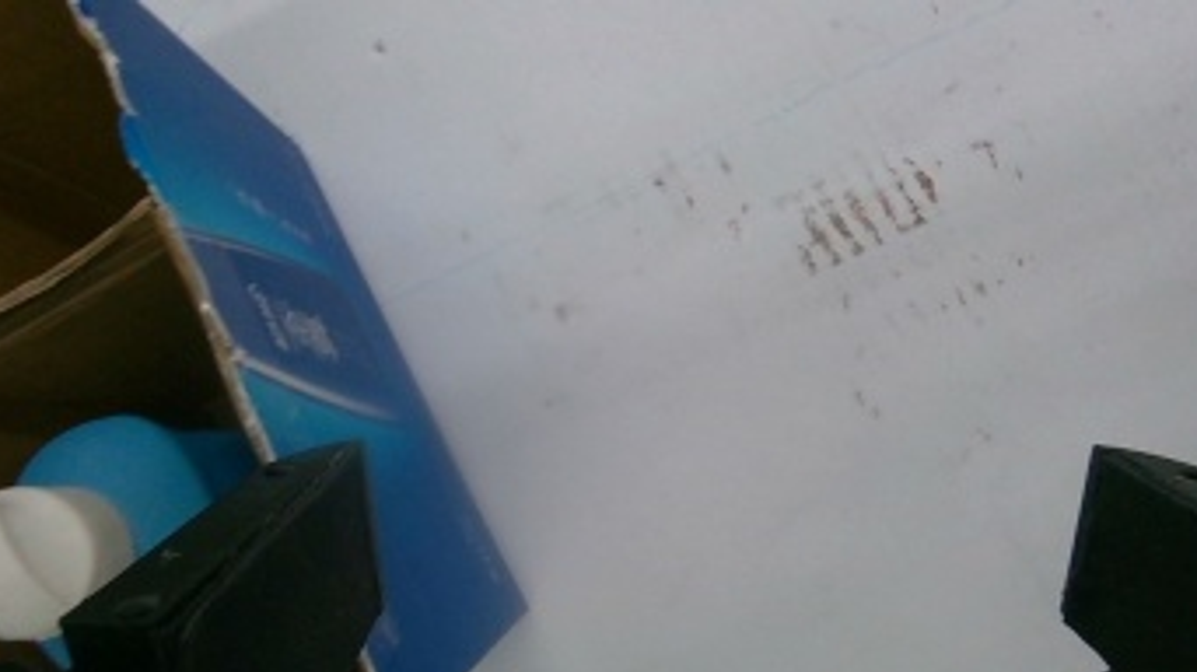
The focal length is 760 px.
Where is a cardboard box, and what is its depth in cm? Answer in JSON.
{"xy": [166, 302], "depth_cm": 23.9}
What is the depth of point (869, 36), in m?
0.359
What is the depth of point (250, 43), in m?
0.363
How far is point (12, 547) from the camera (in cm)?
15.5
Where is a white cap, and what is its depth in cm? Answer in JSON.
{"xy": [29, 544], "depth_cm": 15.6}
